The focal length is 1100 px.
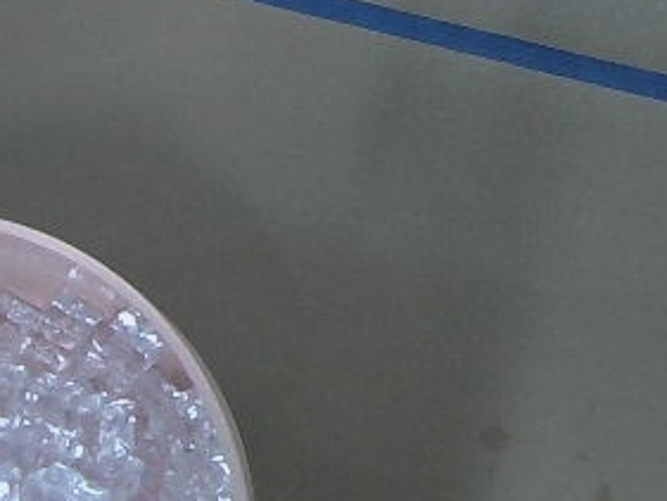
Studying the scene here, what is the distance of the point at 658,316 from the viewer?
391 mm

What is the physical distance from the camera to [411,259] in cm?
40.7

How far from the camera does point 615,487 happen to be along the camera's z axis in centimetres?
39.0

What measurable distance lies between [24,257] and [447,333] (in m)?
0.15

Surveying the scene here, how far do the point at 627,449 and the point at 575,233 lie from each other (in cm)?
7.9

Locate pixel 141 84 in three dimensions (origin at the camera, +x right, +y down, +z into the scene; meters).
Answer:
(-0.073, -0.064, 0.429)

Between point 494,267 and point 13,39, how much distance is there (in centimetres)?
20.7

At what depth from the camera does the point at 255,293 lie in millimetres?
416

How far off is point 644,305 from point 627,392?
1.26 inches

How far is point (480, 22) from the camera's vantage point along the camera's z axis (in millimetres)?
410

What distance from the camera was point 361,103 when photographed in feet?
1.36

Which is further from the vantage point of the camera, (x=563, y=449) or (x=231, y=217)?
(x=231, y=217)

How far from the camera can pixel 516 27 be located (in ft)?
1.33

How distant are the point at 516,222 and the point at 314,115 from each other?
87 millimetres

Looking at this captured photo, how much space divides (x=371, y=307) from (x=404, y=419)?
0.138ft

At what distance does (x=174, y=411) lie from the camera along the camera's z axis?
14.87 inches

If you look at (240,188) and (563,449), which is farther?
(240,188)

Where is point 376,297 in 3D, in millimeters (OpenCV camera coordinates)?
(16, 17, 409)

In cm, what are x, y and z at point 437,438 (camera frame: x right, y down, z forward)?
(3.8, 6.8, 40.1)

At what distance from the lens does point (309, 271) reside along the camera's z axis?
0.41m

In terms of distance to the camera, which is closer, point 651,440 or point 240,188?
point 651,440
